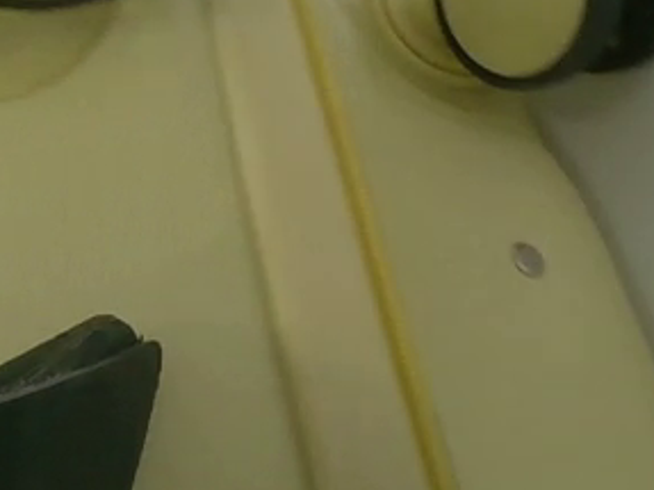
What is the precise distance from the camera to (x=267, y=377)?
0.561 ft

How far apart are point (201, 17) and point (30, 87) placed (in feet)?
0.122

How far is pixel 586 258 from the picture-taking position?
245 millimetres

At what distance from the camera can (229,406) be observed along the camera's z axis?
0.166 m

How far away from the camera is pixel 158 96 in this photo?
7.41 inches

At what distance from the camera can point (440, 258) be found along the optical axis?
21.3cm

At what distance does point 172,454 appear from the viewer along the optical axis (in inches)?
6.23

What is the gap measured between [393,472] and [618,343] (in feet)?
0.283

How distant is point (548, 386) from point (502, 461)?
0.026 m

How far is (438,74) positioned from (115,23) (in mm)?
88

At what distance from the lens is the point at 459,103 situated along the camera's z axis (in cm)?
25.2

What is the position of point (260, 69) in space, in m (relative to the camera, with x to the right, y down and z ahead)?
(-0.012, -0.035, 0.198)

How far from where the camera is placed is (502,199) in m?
0.238

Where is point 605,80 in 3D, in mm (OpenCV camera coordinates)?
(81, -47, 278)

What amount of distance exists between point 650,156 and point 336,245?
0.393ft

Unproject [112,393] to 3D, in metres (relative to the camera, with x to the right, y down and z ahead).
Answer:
(-0.028, 0.019, 0.136)

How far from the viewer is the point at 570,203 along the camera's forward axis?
0.257 metres
